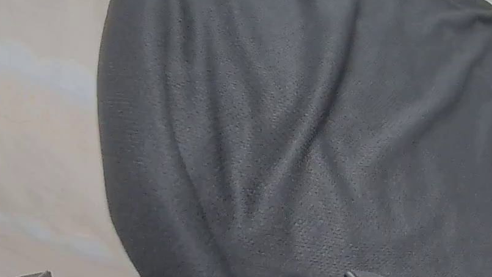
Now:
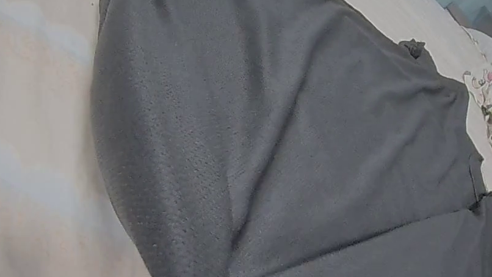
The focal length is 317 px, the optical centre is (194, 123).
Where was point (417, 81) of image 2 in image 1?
[471, 11]
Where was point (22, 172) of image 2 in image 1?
[96, 86]
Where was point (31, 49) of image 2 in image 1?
out of view
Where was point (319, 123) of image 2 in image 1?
[383, 43]
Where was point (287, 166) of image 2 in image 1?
[361, 79]
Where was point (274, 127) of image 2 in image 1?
[339, 43]
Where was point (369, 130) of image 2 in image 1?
[434, 49]
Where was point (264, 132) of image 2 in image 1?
[330, 47]
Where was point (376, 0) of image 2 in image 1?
out of view
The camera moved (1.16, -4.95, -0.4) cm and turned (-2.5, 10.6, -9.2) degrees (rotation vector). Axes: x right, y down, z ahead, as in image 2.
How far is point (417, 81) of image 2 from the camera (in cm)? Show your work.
Match in image 1: (471, 11)
Lens distortion: too large to triangulate
Depth ≈ 35.4 cm
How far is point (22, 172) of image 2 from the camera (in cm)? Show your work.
Match in image 1: (96, 86)
Lens distortion: too large to triangulate
Depth ≈ 12.2 cm
